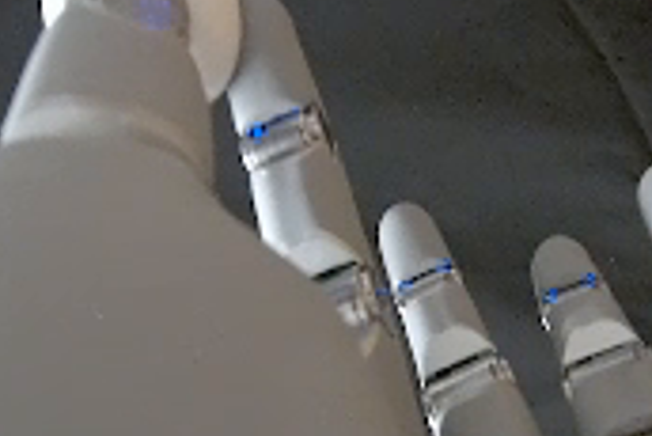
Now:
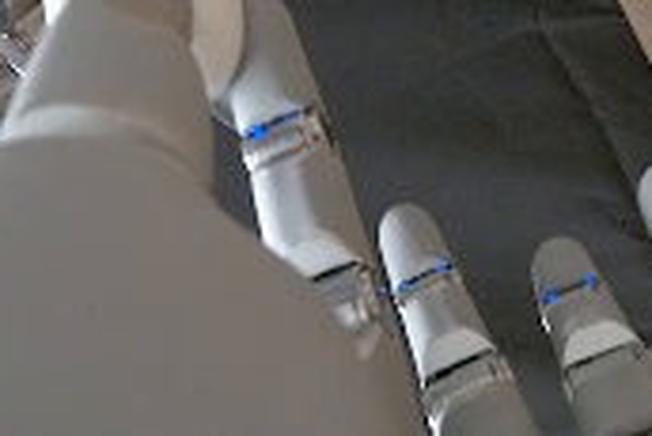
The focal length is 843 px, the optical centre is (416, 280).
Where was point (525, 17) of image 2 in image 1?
out of view
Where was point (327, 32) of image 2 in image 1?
out of view
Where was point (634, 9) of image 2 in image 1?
out of view
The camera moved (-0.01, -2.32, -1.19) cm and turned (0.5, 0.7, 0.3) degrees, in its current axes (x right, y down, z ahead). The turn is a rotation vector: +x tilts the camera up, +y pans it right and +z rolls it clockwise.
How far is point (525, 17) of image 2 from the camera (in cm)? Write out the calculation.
Match in image 1: out of view, so can't triangulate
Depth by eye ≈ 67.4 cm
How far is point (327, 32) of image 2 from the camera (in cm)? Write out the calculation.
Match in image 1: out of view, so can't triangulate
Depth by eye ≈ 73.4 cm
